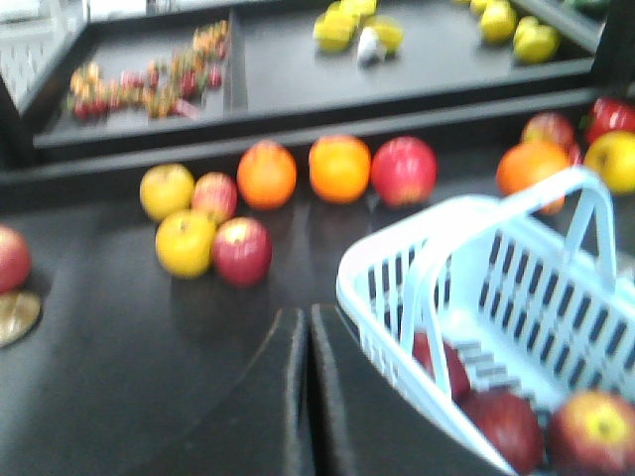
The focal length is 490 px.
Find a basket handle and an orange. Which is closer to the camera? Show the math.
Basket handle: at (422, 277), depth ~ 31.7 cm
Orange: at (338, 158), depth ~ 71.1 cm
Comparison: 31.7 < 71.1
Closer to the camera: basket handle
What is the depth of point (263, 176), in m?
0.717
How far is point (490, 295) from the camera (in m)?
0.521
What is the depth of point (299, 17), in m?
1.419
